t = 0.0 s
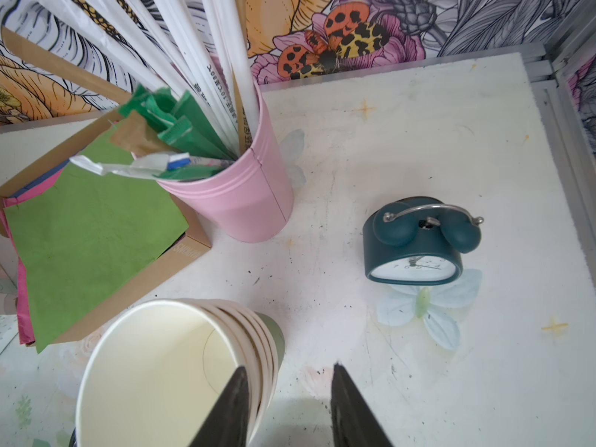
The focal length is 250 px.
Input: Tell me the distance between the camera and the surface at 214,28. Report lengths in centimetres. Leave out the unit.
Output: 17.4
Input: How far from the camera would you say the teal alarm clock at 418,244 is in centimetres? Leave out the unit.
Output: 20.8
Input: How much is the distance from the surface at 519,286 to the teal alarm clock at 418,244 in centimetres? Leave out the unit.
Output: 15.3
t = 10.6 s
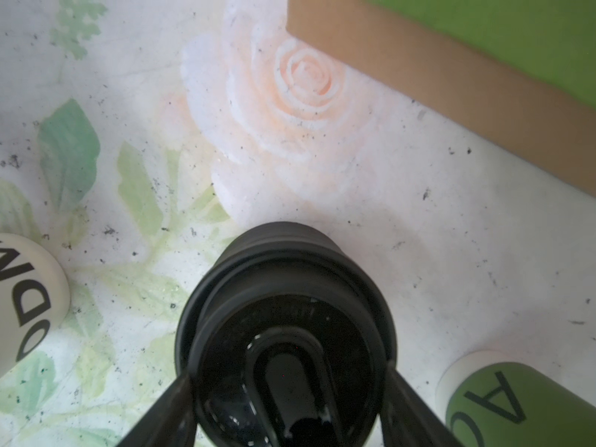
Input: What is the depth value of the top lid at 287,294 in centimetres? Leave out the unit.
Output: 8.3
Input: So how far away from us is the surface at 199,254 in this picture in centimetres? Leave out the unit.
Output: 14.1
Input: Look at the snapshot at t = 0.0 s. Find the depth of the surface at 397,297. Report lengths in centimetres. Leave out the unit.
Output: 27.8
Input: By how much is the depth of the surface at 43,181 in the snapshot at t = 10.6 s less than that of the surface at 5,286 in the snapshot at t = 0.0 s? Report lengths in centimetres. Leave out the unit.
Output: 19.4
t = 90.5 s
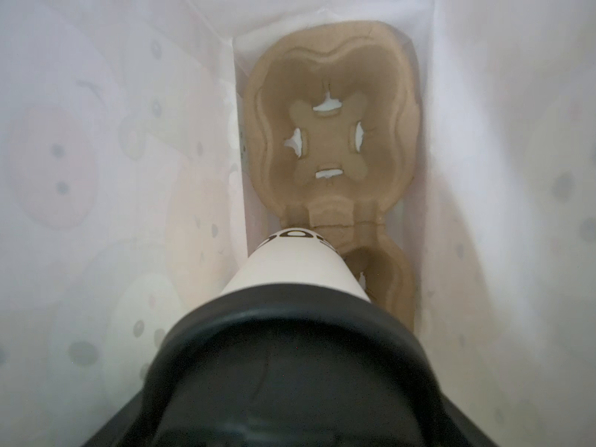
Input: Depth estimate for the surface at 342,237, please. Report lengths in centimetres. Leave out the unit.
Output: 17.4
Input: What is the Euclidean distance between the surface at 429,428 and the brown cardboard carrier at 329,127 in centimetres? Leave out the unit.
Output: 15.9
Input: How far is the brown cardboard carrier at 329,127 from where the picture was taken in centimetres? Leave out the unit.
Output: 17.7
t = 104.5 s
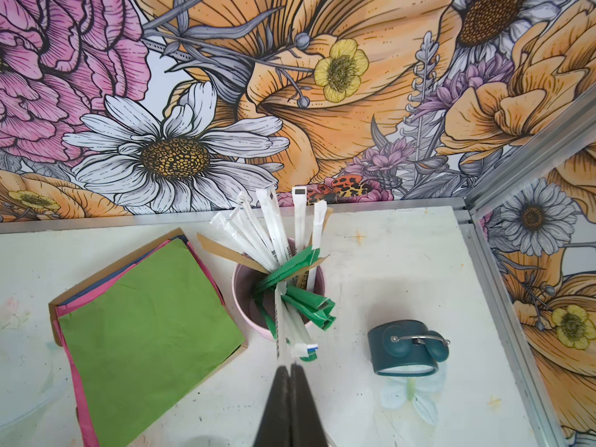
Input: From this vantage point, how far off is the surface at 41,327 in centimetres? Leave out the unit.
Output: 37.8
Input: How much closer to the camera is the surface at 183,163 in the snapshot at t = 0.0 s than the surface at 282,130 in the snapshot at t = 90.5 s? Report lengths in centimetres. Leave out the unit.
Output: 6.0
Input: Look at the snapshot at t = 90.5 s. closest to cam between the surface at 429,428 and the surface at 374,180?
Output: surface at 429,428
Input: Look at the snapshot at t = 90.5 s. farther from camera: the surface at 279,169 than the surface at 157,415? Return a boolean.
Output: True
